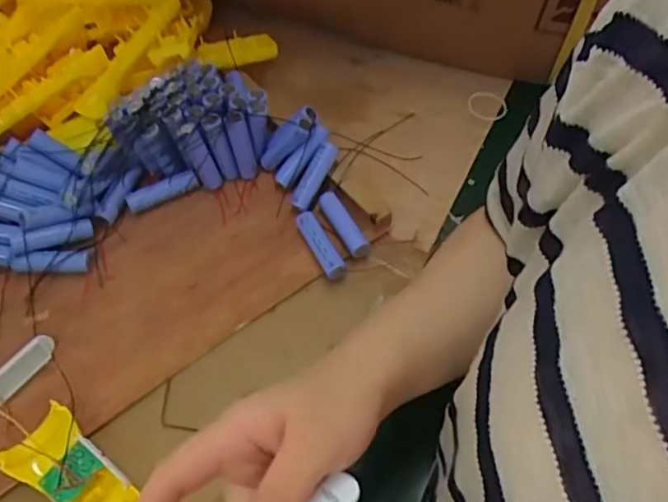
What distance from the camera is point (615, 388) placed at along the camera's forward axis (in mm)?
225

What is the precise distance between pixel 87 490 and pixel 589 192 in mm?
359

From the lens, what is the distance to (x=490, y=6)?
1.861 feet

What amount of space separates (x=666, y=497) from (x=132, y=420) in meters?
0.362

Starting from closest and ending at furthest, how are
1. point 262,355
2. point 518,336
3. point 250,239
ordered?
point 518,336 < point 262,355 < point 250,239

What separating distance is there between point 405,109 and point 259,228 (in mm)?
213

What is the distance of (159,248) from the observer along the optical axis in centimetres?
53.3

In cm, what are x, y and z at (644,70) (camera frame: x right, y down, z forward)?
(12.3, -7.2, 23.8)

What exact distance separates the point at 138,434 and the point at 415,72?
0.462 metres

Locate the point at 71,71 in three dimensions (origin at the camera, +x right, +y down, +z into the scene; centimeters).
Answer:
(-24.3, -16.7, 56.0)

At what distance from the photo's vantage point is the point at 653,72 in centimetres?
23.4

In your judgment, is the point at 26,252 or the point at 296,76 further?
the point at 296,76

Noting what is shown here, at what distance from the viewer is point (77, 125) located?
562mm

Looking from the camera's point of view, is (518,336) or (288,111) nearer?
(518,336)

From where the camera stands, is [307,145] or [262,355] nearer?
[262,355]

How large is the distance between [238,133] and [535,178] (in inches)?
11.55

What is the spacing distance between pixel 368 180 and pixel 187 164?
16.3 centimetres

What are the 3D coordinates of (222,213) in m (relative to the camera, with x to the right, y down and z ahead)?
(-0.101, -0.034, 0.545)

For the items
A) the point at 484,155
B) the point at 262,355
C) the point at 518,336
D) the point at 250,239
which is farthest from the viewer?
the point at 484,155

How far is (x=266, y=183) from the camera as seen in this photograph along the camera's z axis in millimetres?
564

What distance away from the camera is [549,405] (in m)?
0.251

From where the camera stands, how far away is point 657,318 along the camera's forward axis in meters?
0.215

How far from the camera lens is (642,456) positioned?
0.696 ft
